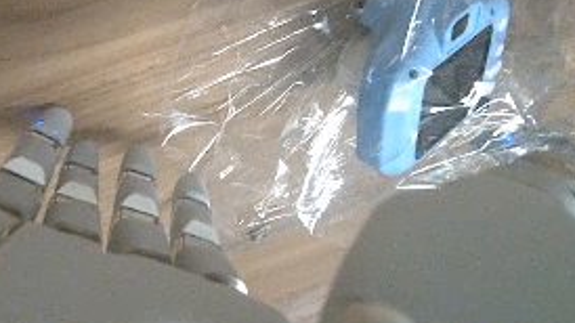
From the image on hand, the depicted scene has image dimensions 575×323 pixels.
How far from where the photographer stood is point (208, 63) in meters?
0.186

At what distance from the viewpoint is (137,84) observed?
18.3 centimetres

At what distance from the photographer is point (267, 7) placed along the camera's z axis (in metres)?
0.173

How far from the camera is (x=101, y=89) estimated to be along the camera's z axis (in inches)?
6.91

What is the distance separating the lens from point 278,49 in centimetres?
18.9

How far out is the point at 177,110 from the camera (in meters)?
0.201

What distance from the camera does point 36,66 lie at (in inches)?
5.96
